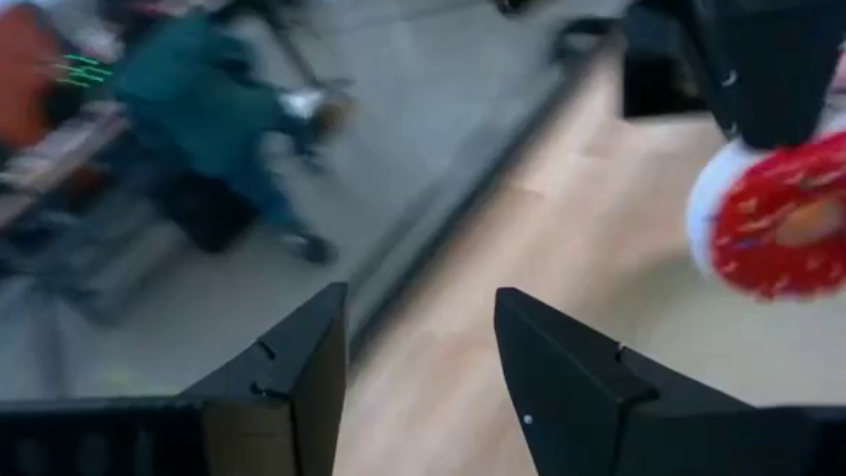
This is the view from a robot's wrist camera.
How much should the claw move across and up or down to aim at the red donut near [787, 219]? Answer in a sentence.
Pointing the fingers straight at the red donut near [787, 219] calls for a shift of 2.9 in to the right and 0.9 in up.
